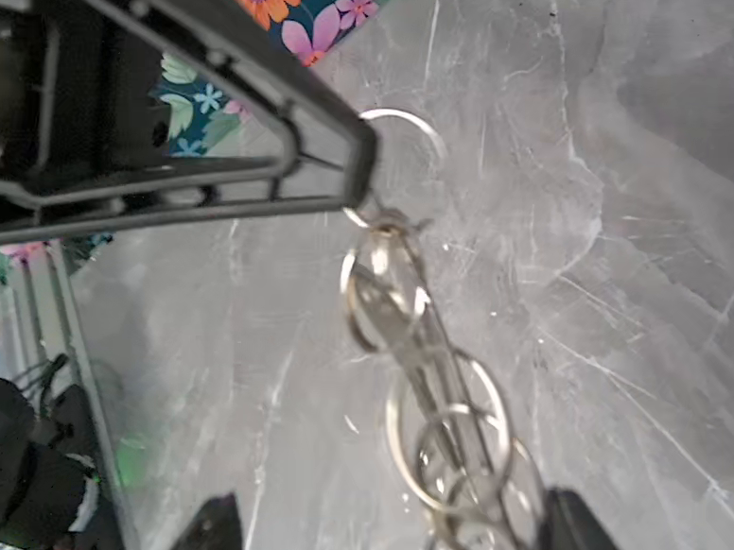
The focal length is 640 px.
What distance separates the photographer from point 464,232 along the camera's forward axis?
1.657 feet

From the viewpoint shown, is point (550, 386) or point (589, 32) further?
point (589, 32)

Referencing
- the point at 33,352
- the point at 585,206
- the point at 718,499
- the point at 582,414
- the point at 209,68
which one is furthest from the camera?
the point at 33,352

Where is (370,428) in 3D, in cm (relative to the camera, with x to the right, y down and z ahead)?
(0.4, 9.6, 46.5)

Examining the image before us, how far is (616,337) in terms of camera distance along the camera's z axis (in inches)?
16.47

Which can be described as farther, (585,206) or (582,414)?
(585,206)

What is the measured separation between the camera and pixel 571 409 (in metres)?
0.411

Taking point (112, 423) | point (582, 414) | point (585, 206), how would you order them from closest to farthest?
point (582, 414) < point (585, 206) < point (112, 423)

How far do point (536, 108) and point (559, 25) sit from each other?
0.097 m

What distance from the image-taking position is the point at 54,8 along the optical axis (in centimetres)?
11.1

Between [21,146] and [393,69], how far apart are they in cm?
55.3

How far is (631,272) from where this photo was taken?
0.434m

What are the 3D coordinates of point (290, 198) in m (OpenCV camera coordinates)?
(-0.014, -0.014, 0.117)

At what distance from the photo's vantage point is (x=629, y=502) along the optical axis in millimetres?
376

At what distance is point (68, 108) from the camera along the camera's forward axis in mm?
124

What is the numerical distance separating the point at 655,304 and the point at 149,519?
0.386 metres

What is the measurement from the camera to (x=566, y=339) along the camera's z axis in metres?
0.433

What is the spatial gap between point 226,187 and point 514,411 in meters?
0.345

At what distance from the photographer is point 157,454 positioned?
0.533m

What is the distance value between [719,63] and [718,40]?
0.025m

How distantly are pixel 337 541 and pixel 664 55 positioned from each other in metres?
0.426

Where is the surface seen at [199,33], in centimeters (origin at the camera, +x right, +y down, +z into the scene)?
(-3.0, -4.1, 10.9)

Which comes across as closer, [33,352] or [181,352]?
[181,352]
